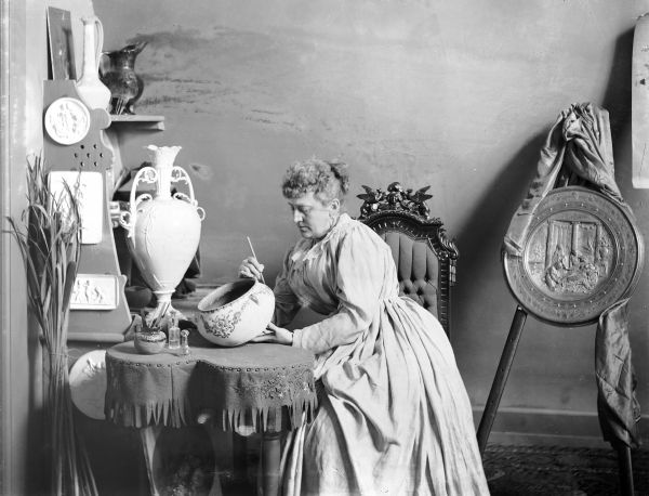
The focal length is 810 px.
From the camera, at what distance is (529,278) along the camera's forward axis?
361 cm

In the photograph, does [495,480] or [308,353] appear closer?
[308,353]

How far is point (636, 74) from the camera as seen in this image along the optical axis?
12.5 ft

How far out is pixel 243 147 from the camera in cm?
405

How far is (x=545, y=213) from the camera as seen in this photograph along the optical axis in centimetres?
364

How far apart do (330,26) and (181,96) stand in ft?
2.68

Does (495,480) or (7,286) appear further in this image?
(495,480)

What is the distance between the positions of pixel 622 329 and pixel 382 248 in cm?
116

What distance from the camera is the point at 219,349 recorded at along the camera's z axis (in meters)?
2.81

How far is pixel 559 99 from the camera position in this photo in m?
3.94

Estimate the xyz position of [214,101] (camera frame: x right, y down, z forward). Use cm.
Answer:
(-54, -73, 404)

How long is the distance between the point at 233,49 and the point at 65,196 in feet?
4.11

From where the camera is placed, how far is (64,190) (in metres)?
3.23

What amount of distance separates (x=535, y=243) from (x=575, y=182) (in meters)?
0.34

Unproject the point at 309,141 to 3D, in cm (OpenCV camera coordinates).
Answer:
(-7, -53, 404)

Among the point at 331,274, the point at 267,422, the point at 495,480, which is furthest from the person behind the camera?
the point at 495,480

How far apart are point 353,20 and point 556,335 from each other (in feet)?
6.08

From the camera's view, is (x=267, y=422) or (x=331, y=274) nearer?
(x=267, y=422)

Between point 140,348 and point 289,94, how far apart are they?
1.74 m

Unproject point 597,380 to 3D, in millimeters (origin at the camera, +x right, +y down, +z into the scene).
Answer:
(1165, 565, 3473)

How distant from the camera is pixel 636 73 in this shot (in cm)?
381

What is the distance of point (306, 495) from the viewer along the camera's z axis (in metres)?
2.79

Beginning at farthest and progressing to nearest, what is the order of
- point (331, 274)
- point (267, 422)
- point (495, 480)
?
point (495, 480) → point (331, 274) → point (267, 422)
